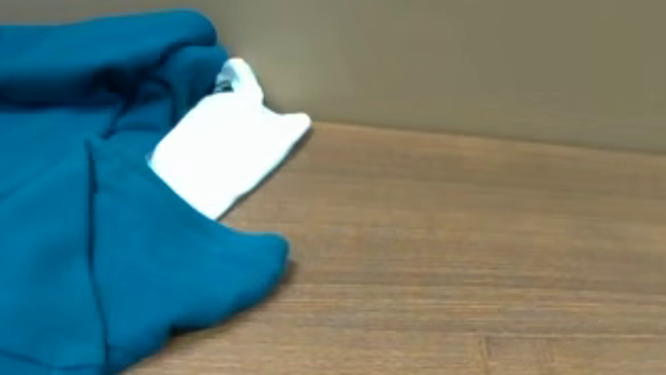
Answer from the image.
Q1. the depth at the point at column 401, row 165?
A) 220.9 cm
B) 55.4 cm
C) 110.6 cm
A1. B)

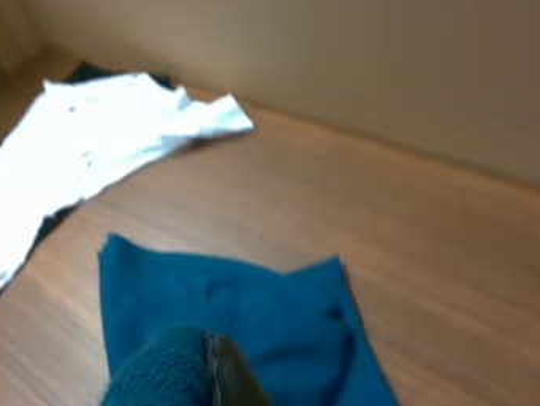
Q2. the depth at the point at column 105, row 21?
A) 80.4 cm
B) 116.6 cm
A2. A)

